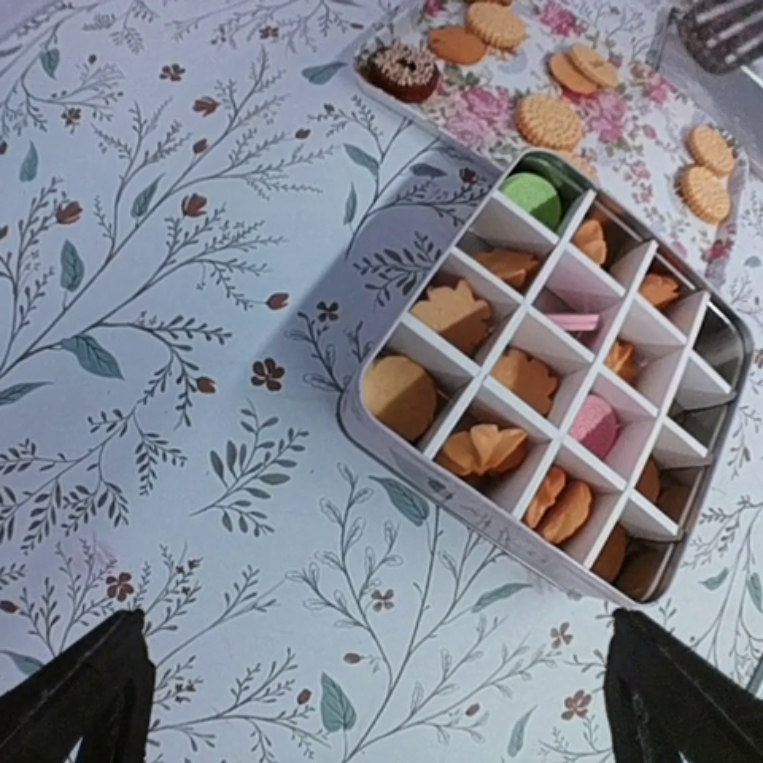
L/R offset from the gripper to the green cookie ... 0.085 m to the right.
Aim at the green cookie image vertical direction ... Up.
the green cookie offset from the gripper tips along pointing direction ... 0.238 m.
